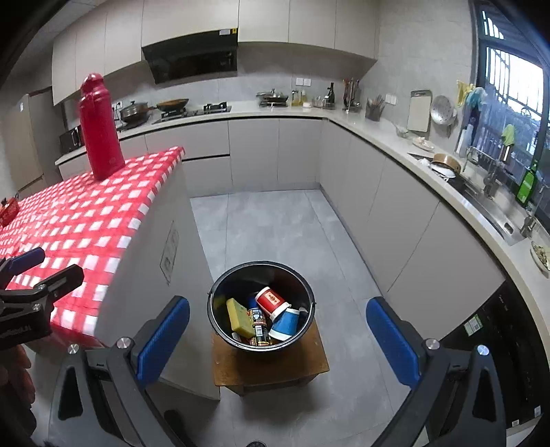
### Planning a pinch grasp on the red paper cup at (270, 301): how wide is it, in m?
About 0.08 meters, judging by the image.

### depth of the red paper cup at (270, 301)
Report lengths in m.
Looks like 0.52 meters.

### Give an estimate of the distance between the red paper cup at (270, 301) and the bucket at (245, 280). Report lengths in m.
About 0.09 meters apart.

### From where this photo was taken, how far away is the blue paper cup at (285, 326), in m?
Approximately 0.49 meters.

